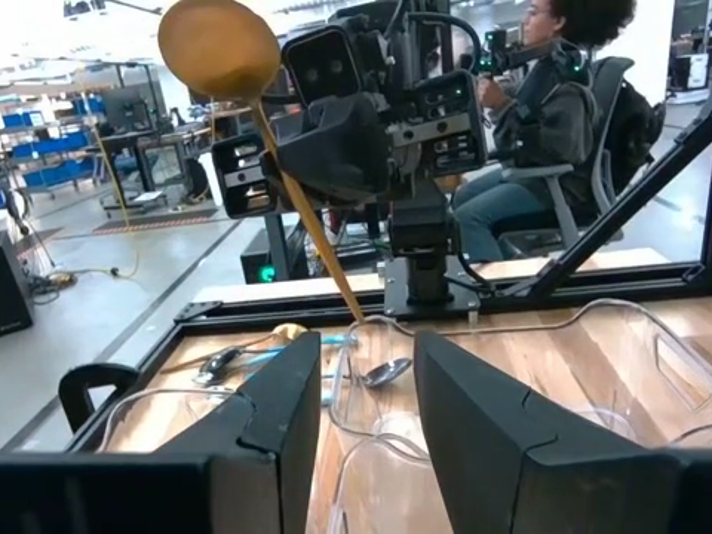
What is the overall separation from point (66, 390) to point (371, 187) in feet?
1.615

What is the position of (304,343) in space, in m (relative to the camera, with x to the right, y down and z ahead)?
(-0.011, 0.016, 0.098)

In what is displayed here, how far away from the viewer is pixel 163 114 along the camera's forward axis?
521.5cm

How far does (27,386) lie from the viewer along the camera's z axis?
2299mm

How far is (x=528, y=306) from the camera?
650 mm

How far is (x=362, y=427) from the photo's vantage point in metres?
0.473

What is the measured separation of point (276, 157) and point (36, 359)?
295.7 cm

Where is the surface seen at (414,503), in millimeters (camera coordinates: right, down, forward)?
(46, 188, 382)

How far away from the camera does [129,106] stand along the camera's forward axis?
5.038 metres

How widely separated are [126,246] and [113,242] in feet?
1.094

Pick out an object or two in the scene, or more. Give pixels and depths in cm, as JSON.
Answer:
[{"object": "seated person", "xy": [548, 103], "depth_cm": 164.6}]

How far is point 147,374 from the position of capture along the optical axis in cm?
59.7

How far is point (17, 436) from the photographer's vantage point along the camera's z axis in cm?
192.6

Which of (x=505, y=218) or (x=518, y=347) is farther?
(x=505, y=218)

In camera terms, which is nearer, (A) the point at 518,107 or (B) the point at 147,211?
(A) the point at 518,107

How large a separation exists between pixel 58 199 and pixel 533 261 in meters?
6.228

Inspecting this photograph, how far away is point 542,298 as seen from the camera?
25.51 inches
